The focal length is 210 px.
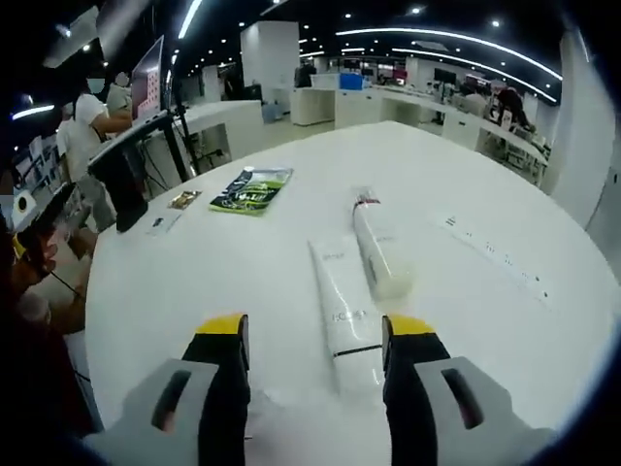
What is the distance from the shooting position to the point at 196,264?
237 mm

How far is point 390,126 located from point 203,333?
0.858 metres

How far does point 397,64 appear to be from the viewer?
13.163ft

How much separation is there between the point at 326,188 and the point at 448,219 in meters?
0.218

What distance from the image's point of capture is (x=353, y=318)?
155 mm

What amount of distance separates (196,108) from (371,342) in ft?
10.514

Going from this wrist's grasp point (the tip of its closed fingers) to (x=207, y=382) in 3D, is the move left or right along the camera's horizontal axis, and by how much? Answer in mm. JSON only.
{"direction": "left", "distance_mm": 49}

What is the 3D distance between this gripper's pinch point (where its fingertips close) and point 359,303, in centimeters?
4.9

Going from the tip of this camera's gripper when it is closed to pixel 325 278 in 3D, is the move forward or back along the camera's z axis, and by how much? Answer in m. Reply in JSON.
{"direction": "forward", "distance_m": 0.073}

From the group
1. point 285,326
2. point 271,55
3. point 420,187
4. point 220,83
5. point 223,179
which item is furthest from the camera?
point 220,83

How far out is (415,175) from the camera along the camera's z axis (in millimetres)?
395

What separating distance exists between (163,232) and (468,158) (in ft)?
2.717

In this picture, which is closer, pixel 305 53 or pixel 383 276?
pixel 383 276

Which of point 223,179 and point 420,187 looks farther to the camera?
point 223,179

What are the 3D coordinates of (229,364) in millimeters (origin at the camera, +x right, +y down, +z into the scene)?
(-33, 53, 62)

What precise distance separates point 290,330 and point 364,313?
0.234 ft

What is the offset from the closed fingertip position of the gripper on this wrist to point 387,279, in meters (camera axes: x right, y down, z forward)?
(0.058, -0.007, 0.054)

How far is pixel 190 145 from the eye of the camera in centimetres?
125.9

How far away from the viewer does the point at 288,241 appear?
265mm

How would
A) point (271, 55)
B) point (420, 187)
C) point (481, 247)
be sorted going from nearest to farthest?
point (481, 247) → point (420, 187) → point (271, 55)

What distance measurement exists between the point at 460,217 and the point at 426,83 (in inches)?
232.30

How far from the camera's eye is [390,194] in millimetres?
339

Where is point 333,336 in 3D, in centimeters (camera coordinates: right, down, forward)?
(1.5, 8.7, 14.9)

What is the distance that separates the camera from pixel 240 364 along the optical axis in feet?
0.220

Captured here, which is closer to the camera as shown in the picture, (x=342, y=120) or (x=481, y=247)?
(x=481, y=247)

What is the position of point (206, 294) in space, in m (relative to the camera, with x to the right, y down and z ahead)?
(-0.125, 0.077, 0.204)

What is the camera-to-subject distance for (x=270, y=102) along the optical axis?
3.704 m
